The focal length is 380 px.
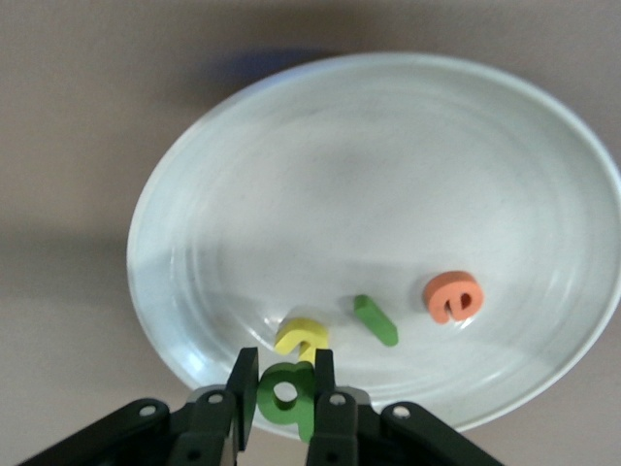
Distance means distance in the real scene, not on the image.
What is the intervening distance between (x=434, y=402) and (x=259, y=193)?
0.145m

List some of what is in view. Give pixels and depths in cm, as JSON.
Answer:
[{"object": "beige plate", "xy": [387, 155], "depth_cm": 14.3}]

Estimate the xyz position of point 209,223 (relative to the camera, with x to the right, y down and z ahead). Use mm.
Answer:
(-43, -4, 157)

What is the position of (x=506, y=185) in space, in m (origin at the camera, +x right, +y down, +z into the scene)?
(0.076, -0.019, 0.146)

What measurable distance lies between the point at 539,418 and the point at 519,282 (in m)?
0.116

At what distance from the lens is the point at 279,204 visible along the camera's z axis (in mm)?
155

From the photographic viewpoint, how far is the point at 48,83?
0.140 metres

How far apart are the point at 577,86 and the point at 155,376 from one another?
0.251 m

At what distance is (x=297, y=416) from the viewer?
0.144 meters

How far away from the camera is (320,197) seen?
0.153m

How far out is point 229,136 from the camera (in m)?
0.129

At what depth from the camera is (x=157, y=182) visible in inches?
5.13

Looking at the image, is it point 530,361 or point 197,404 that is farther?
point 530,361

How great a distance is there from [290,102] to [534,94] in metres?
0.074

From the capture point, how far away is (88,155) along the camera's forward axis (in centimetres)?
15.4

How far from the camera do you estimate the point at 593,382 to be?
0.208m

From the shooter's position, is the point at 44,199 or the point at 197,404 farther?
the point at 44,199

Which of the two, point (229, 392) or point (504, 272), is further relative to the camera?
point (504, 272)
